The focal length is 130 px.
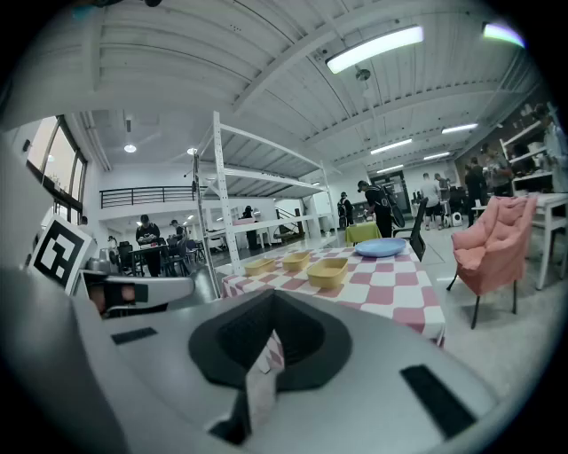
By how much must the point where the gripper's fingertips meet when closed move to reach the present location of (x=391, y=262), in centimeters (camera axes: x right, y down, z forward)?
(43.4, 8.2, 29.4)

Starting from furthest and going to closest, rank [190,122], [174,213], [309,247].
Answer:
[174,213] > [190,122] > [309,247]

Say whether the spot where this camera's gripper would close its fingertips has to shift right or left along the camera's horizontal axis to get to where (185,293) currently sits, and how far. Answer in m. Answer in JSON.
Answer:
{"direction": "left", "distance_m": 0.102}

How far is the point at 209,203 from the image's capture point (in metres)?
5.626

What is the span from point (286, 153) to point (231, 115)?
1.209m

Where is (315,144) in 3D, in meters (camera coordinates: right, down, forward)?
(0.978, -2.079, 3.025)

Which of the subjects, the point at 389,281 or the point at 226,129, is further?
the point at 226,129

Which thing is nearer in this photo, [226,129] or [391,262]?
[391,262]

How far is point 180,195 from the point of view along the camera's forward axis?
5193mm

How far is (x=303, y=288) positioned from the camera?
16.24 inches

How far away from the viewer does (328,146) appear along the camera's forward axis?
3.340 meters

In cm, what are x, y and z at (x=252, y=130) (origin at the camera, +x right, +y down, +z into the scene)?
(-46.5, -183.4, 221.9)

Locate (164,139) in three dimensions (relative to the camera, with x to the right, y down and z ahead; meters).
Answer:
(-2.504, -1.949, 2.143)

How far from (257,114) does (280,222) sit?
6.809 feet

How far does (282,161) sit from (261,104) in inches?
43.52

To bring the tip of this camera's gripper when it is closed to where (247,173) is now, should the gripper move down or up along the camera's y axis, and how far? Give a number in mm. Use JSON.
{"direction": "up", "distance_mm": 484}

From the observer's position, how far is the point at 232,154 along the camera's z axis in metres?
1.368

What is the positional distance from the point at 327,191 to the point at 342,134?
1932mm

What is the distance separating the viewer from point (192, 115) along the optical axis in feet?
5.807

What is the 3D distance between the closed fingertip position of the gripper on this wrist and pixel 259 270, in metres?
0.546

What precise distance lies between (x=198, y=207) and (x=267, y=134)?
2084mm

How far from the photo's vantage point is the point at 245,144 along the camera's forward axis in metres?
1.228

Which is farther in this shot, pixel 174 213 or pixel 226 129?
pixel 174 213

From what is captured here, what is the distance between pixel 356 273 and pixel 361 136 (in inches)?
161.33

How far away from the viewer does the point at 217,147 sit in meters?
0.856

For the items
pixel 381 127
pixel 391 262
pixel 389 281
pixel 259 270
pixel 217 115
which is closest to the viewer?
pixel 389 281

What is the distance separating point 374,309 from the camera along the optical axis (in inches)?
8.81
